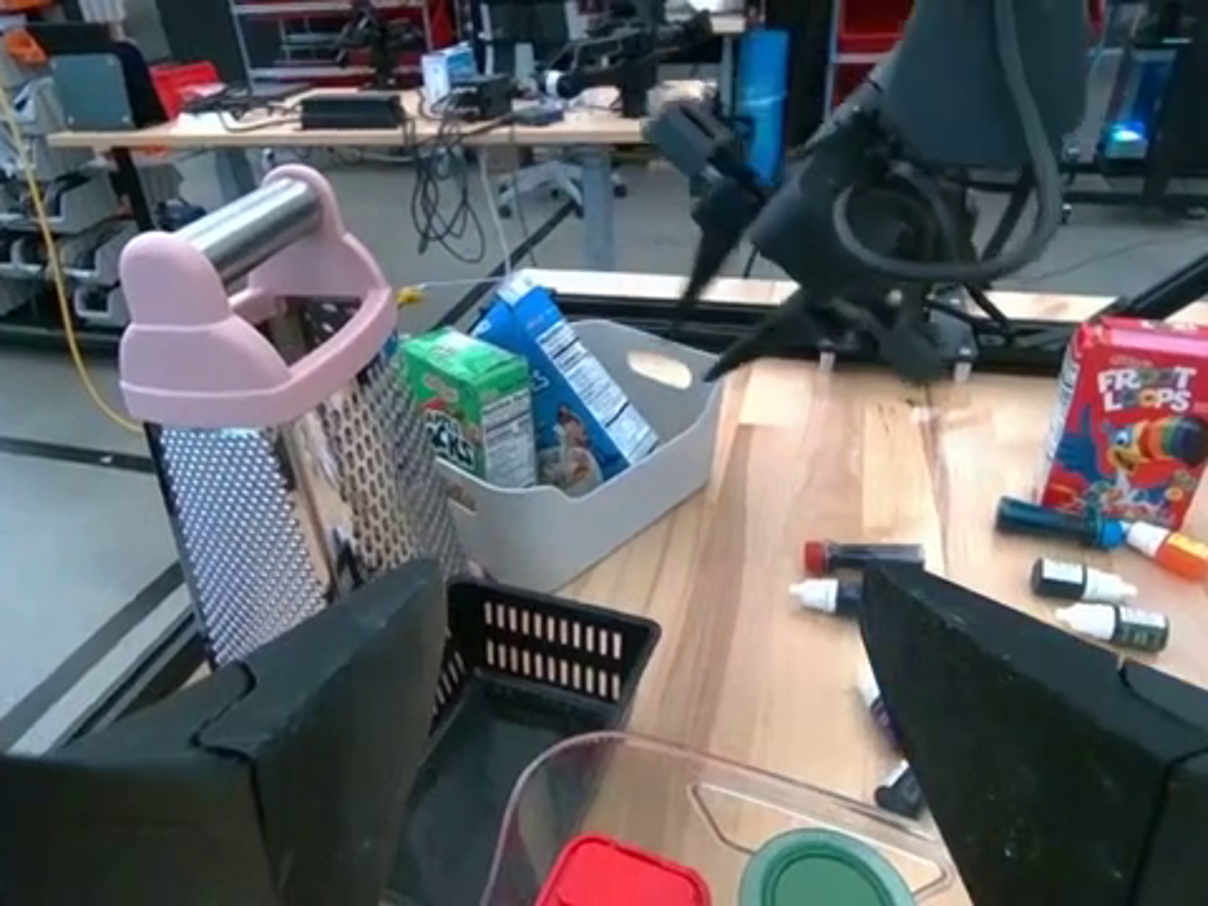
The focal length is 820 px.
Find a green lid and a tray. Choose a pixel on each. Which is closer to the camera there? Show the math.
Green lid: at (811, 869), depth ≈ 21.9 cm
Tray: at (547, 655), depth ≈ 40.5 cm
Compare the depths: 21.9 < 40.5
Answer: green lid
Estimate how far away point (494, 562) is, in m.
0.485
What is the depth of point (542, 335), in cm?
47.0
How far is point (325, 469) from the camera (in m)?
0.325
